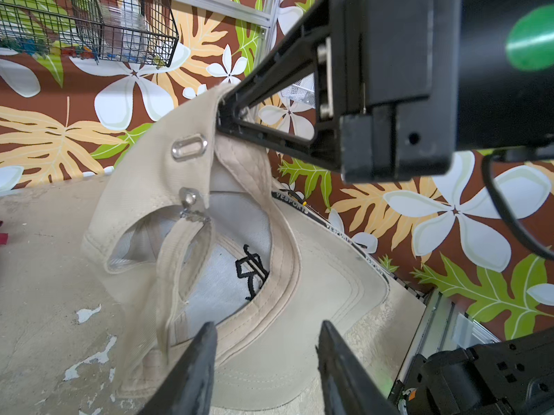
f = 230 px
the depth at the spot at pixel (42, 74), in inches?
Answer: Approx. 16.7 inches.
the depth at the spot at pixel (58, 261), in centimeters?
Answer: Approx. 38.3 centimeters.
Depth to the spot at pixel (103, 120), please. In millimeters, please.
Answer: Approx. 537 millimeters.
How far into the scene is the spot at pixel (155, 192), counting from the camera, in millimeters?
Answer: Approx. 132 millimeters.
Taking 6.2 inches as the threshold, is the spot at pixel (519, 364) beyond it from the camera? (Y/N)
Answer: Y.
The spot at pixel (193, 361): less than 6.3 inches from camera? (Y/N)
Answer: Y.
